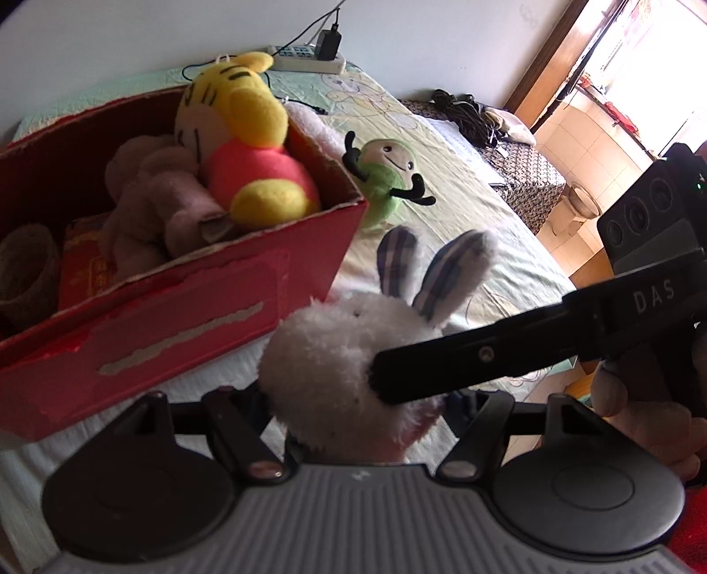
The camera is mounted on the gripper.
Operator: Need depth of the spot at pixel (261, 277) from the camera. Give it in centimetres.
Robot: 19.6
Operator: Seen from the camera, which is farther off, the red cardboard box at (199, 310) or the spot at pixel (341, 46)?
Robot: spot at pixel (341, 46)
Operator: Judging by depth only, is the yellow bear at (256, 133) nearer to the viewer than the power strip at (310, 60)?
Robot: yep
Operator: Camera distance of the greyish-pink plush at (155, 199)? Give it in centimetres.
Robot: 17.2
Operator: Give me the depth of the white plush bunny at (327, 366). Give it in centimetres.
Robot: 9.7
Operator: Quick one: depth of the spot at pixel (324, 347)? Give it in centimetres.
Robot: 10.1
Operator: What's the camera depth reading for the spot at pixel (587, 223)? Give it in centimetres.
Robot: 216.4
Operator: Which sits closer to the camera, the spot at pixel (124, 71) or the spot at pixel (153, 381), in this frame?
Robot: spot at pixel (153, 381)
